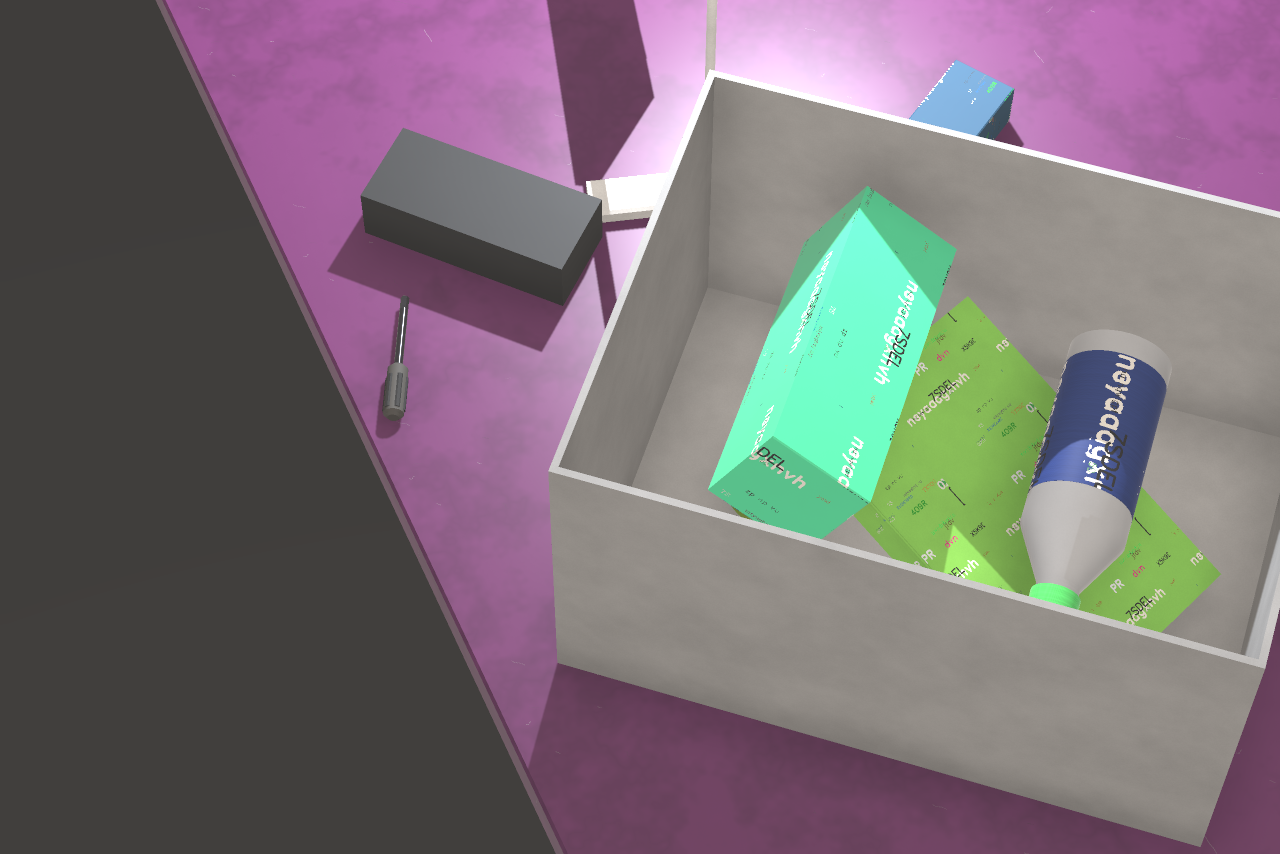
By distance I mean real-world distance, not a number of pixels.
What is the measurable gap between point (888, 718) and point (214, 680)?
1009 mm

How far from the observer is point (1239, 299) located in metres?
1.833

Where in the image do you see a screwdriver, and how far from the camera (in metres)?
[397,372], 1.949 metres

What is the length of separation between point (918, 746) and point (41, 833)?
103.2 cm

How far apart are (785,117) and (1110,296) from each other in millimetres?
233

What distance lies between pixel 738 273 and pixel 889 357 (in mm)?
238

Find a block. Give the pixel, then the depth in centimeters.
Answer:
(482,216), 198.3 centimeters

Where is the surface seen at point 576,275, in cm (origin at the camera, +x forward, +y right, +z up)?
(199.9, -4.2, 10.0)

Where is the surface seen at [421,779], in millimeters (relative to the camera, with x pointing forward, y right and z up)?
(2587, -187, -301)

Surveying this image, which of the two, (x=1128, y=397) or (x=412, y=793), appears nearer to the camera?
(x=1128, y=397)

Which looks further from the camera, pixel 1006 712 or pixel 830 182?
pixel 830 182

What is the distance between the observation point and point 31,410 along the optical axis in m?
2.793

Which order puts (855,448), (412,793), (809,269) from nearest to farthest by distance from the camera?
1. (855,448)
2. (809,269)
3. (412,793)

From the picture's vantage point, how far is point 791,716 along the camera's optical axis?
71.27 inches

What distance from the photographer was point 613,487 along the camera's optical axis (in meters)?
1.659

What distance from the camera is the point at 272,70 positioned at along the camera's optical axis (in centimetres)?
210.4

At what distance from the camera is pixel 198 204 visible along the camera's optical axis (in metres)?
2.922

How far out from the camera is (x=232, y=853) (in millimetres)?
2550

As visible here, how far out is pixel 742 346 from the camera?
197.3 centimetres
